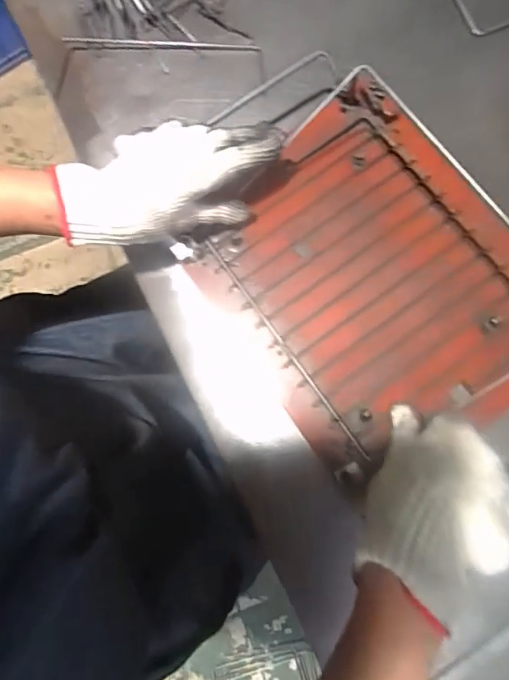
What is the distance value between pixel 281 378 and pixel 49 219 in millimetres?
212

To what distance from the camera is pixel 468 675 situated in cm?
32.6

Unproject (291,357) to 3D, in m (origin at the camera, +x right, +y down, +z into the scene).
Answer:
(0.031, 0.015, 0.373)

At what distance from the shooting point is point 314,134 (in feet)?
1.327

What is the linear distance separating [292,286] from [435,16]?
31.6 centimetres

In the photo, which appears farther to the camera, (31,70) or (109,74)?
(31,70)

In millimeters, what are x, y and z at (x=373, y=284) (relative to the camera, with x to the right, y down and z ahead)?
(102, -47, 382)

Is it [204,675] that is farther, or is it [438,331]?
[204,675]

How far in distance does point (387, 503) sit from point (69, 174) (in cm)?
31.8

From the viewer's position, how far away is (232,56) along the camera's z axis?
447 millimetres

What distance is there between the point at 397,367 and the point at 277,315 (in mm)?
108

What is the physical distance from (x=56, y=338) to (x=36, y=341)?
0.020m

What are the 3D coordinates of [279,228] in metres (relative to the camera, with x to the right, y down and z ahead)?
(0.023, -0.098, 0.397)

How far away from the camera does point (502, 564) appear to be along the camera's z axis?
261 mm

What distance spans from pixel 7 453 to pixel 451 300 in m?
0.337

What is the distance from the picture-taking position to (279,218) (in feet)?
1.307

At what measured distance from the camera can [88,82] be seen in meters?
0.454

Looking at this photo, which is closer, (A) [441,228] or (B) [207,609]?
(A) [441,228]

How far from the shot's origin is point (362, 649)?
0.241 metres

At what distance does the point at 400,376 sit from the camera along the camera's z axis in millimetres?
369

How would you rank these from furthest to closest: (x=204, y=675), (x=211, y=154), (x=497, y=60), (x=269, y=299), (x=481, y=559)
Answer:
(x=204, y=675), (x=497, y=60), (x=269, y=299), (x=211, y=154), (x=481, y=559)

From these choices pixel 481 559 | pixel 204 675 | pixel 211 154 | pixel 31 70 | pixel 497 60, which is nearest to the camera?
pixel 481 559

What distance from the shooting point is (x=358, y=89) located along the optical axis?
402mm
